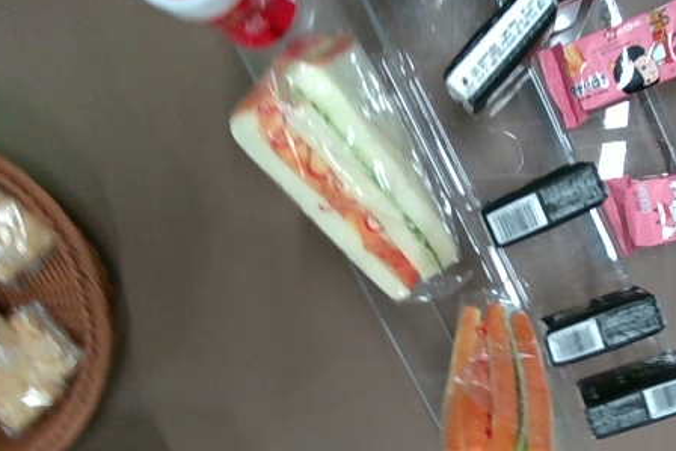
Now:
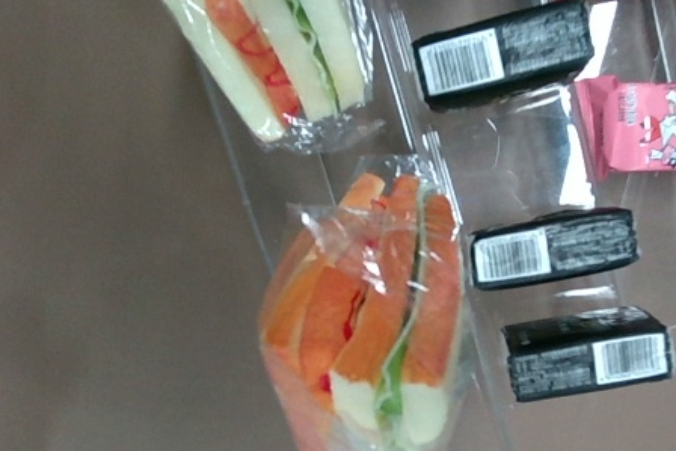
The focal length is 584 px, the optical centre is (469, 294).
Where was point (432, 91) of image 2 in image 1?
[500, 241]
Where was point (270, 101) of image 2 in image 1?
[399, 277]
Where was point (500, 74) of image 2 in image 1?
[544, 221]
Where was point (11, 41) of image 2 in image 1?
[184, 228]
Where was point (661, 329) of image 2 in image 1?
out of view
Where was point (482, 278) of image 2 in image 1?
[556, 359]
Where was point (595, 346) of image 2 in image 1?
[645, 392]
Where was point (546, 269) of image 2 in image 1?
[601, 345]
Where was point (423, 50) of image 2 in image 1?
[489, 216]
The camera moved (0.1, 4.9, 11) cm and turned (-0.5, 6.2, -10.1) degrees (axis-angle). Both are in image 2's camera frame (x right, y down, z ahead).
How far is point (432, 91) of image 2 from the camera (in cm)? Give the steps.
Match in image 1: (500, 241)
Lens distortion: small
With the camera's turn undone = (500, 241) rotated by (0.5, -6.2, 10.1) degrees = (446, 237)
Parallax in y = 237 − 91 = 146 px
Pixels from centre = 237 − 294 = -57 px
Depth = (focal length × move down − pixels from centre × move ahead) ÷ parallax = (584 × 4.9 − (-57) × 11) ÷ 146 = (2861.6 − (-627)) ÷ 146 = 3488.6 ÷ 146 = 23.9 cm
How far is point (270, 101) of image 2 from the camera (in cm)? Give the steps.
Match in image 1: (399, 277)
Lens distortion: small
With the camera's turn undone = (399, 277) rotated by (0.5, -6.2, 10.1) degrees = (339, 254)
Parallax in y = 254 − 101 = 153 px
Pixels from centre = 254 − 294 = -40 px
Depth = (focal length × move down − pixels from centre × move ahead) ÷ parallax = (584 × 4.9 − (-40) × 11) ÷ 153 = (2861.6 − (-440)) ÷ 153 = 3301.6 ÷ 153 = 21.6 cm
